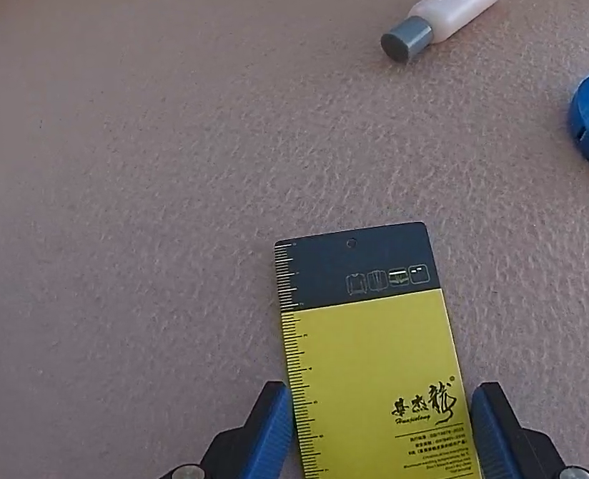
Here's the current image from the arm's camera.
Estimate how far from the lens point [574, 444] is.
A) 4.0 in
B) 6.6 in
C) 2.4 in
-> A
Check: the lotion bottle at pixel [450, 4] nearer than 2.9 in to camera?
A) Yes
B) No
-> B
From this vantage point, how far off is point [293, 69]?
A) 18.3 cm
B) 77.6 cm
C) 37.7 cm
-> A
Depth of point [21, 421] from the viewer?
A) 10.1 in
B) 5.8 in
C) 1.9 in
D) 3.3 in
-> B
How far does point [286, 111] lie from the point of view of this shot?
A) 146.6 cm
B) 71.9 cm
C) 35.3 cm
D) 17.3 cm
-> D
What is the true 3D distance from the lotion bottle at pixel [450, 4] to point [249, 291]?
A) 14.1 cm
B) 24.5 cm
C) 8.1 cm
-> A
